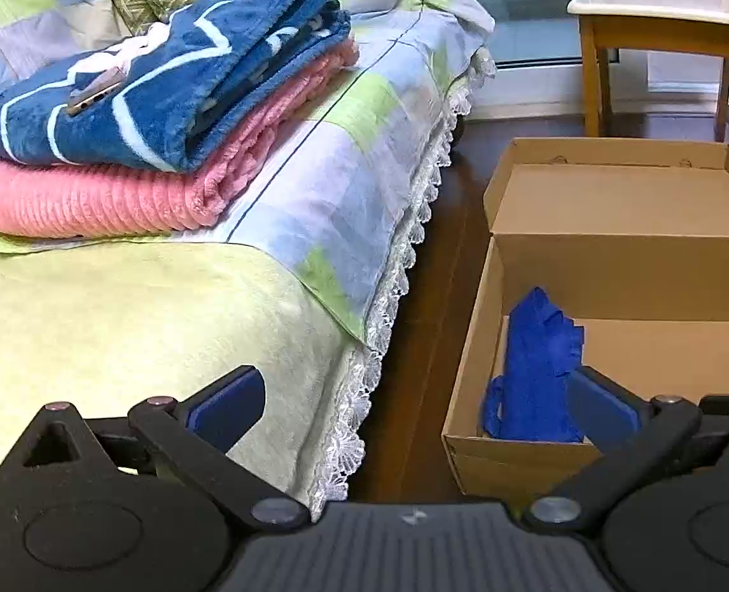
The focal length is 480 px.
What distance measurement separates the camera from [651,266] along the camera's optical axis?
38.2 centimetres

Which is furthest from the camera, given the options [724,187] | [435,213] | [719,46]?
[435,213]

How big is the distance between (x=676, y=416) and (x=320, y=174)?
1.287 feet

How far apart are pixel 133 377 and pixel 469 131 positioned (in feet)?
3.47

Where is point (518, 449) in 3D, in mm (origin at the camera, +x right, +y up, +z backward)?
(97, -101, -286)

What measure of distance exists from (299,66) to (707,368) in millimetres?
486

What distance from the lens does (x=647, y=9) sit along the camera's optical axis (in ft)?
1.76

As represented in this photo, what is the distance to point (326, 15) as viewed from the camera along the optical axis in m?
0.46

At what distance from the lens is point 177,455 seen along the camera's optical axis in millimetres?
77

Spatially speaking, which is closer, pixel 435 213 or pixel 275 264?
pixel 275 264

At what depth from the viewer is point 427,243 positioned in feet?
2.80

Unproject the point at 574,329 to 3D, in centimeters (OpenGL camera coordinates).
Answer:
(18.9, -3.2, -40.3)

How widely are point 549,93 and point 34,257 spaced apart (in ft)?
3.87

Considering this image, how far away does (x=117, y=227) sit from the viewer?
0.39 metres

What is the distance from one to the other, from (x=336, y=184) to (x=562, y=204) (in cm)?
23.3

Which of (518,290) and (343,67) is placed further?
(343,67)

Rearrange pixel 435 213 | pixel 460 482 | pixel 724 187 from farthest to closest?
1. pixel 435 213
2. pixel 724 187
3. pixel 460 482

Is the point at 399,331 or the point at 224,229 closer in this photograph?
the point at 224,229

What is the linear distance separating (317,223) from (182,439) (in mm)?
340

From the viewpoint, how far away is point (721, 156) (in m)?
0.45

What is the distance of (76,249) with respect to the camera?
0.45 metres

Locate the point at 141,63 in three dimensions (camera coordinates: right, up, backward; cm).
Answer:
(-20.0, 19.4, -34.4)

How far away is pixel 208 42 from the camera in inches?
13.79
